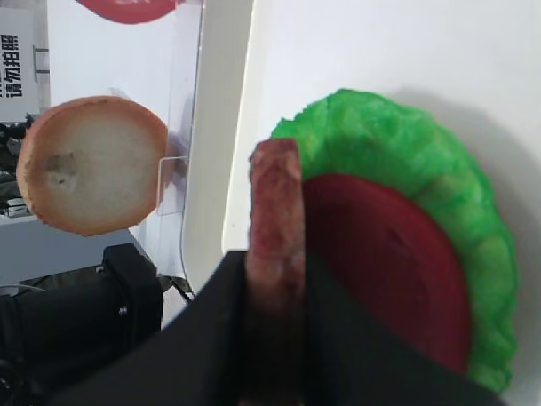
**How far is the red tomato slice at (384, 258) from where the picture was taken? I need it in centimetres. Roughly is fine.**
I'd say 14 cm.

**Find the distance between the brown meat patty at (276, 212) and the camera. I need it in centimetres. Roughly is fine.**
About 10 cm from the camera.

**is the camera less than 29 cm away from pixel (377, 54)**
Yes

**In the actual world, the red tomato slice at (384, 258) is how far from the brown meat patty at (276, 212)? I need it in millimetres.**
Roughly 49 mm.

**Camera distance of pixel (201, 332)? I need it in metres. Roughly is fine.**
Looks like 0.08 m.

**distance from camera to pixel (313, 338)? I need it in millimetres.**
Looks like 86 mm.

